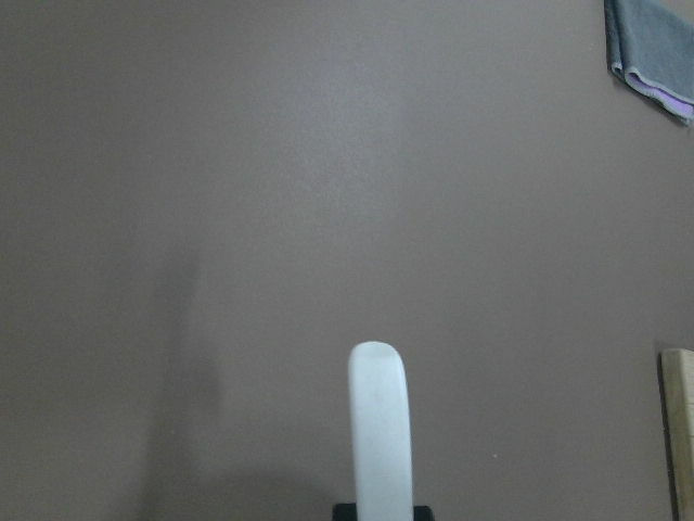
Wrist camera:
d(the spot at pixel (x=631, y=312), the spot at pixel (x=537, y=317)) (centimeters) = 10.1
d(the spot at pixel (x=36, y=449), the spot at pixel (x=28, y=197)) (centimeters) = 10.6
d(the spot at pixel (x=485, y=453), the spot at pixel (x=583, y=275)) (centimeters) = 15.9
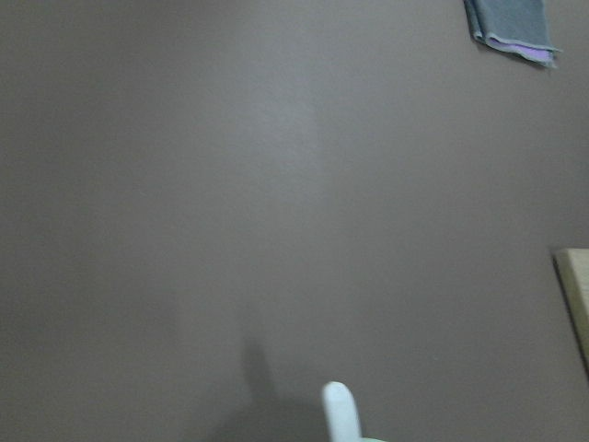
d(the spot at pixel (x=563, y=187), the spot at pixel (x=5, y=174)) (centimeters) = 51.8
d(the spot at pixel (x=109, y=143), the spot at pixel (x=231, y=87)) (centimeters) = 11.2
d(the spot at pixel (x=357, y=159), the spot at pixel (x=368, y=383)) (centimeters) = 18.7
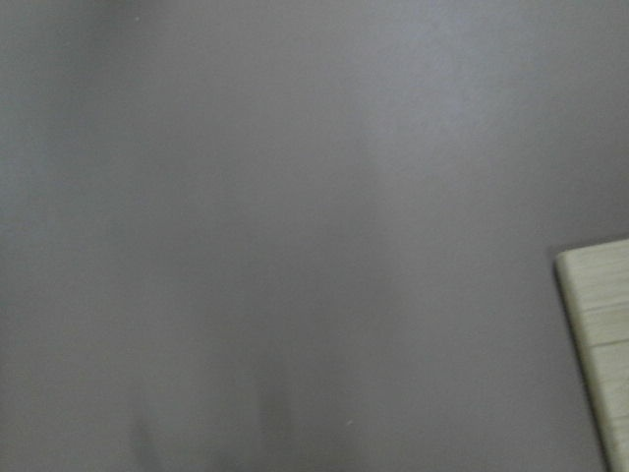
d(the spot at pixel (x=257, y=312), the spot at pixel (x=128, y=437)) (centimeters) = 13.7
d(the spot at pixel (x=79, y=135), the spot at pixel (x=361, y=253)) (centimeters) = 27.9
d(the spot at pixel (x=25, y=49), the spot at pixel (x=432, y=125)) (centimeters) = 40.0
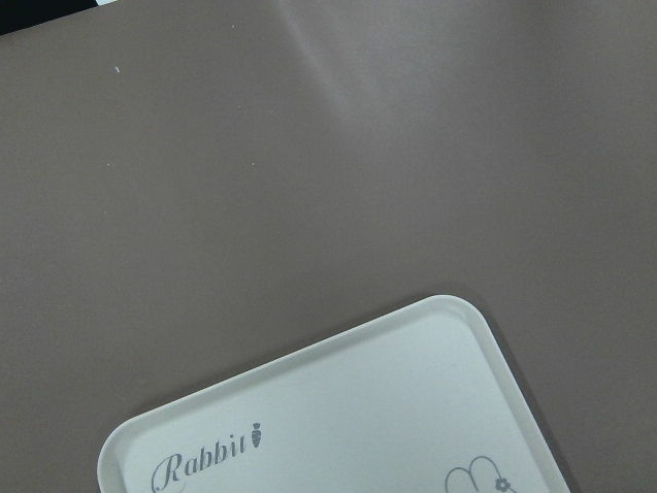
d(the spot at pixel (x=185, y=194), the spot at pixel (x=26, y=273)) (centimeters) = 14.1
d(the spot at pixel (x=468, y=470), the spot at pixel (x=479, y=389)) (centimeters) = 5.9
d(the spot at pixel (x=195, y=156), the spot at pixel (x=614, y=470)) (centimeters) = 41.4
